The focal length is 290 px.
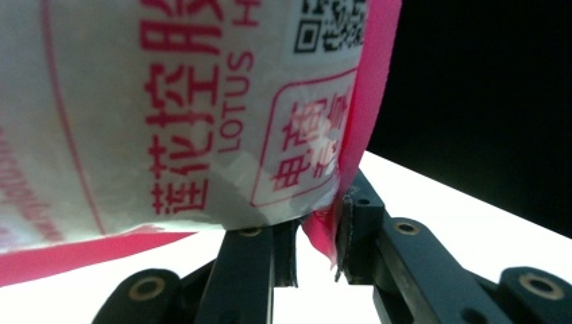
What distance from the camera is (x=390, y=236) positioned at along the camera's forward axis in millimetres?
68

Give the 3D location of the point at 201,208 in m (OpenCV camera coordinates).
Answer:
(-0.019, 0.010, 0.064)

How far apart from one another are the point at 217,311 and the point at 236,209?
23 millimetres

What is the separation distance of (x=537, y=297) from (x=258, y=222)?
0.056 meters

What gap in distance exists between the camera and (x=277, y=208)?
71mm

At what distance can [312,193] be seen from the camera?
7.4 centimetres

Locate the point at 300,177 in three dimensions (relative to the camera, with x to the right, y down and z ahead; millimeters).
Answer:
(3, 4, 69)

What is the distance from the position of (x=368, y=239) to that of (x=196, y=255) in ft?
0.495

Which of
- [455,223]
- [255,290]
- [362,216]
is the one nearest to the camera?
[255,290]

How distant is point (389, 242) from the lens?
6.8 centimetres

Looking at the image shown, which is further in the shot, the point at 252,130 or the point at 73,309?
the point at 73,309

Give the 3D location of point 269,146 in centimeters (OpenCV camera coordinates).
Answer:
(-0.3, -0.3, 5.9)

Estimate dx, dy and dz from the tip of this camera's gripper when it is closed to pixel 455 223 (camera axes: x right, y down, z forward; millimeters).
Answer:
(133, 44, 131)

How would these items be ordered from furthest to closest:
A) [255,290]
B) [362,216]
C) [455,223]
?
1. [455,223]
2. [362,216]
3. [255,290]

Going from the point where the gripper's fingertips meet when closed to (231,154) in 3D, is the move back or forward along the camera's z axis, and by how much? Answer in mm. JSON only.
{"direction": "back", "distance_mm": 56}

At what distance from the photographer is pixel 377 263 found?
76 mm

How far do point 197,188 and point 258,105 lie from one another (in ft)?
0.071

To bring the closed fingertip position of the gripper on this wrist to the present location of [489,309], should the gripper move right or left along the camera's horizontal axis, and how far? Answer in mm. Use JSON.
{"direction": "right", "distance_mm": 24}

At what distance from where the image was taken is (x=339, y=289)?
180 mm

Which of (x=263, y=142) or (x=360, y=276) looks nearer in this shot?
(x=263, y=142)

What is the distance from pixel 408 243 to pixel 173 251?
17.3cm

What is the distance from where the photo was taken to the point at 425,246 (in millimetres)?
65

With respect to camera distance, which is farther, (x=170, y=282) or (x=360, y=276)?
(x=360, y=276)

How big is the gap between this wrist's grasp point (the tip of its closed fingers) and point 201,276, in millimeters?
59

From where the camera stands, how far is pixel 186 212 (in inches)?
2.51

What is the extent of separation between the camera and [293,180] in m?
0.068

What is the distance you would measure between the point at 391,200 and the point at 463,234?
0.061m
